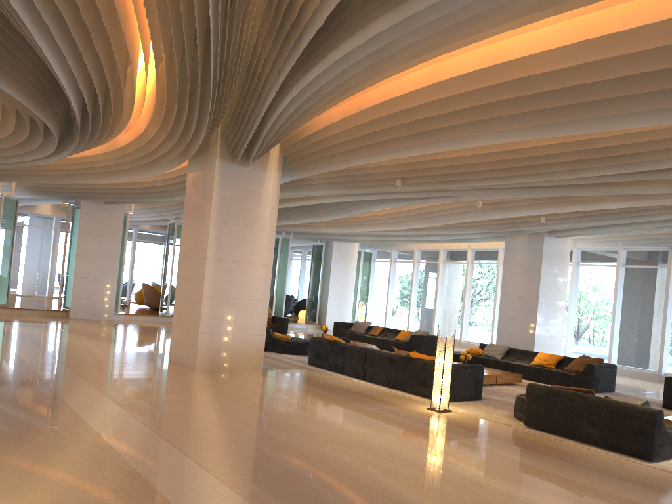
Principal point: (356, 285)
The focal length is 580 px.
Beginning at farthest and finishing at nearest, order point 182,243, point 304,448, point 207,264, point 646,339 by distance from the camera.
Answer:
point 646,339 > point 182,243 > point 207,264 > point 304,448

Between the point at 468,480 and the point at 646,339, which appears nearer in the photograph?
the point at 468,480

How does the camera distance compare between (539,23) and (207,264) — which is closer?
(539,23)

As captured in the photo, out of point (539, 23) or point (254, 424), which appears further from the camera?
point (254, 424)

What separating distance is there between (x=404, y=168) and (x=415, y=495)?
264 inches

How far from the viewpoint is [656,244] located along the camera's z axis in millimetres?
15229

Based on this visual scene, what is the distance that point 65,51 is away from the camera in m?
5.74

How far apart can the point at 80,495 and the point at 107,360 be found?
640 centimetres

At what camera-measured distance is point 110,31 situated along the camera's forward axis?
228 inches

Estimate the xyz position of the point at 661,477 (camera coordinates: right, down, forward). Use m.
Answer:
(3.02, 1.90, 5.76)

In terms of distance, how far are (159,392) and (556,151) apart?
631cm

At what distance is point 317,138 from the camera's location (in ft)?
29.6

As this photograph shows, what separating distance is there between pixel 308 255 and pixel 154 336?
599 inches

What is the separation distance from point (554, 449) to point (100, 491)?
4.69 metres

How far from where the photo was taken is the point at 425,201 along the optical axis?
1198 centimetres

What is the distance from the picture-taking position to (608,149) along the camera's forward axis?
7752 mm

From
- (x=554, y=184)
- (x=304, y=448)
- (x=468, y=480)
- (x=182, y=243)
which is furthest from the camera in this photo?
(x=182, y=243)

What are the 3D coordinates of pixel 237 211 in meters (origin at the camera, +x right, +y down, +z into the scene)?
(-2.03, -1.26, 9.93)

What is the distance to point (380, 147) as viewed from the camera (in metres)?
8.34

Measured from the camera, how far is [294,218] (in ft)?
58.1

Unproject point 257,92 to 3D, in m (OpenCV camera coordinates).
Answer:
(-1.12, -2.19, 6.61)

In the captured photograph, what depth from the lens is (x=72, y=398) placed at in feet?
22.2

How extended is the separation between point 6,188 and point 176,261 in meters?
5.45
